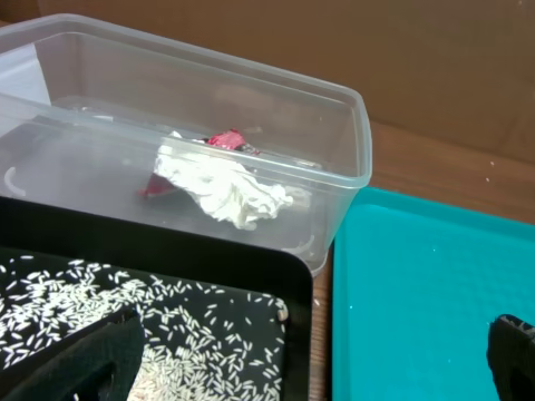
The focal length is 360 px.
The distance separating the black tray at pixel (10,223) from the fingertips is 26.1 centimeters.
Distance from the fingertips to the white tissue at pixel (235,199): 18.9 centimeters.
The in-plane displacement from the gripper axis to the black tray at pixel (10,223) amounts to 21.2 centimeters to the left and 5.1 centimeters down.
